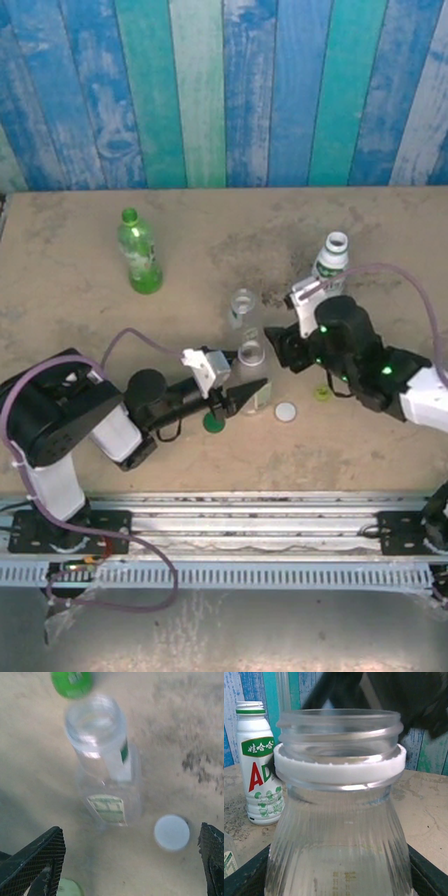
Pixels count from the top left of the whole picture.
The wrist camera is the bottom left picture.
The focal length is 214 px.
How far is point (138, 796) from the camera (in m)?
0.199
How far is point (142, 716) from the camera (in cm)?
34.5
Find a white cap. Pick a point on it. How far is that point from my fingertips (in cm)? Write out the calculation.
Where the fingertips would meet: pixel (131, 836), depth ~ 9.6 cm
White cap: pixel (172, 833), depth ~ 24.0 cm
Forward = object depth - fingertip depth = 24.0 - 9.6 = 14.4 cm
Right of the fingertips ~ 4.8 cm
Down from the fingertips ~ 4.5 cm
Distance = sqrt(forward**2 + right**2 + down**2) = sqrt(14.4**2 + 4.8**2 + 4.5**2) = 15.8 cm
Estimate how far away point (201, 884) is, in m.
0.217
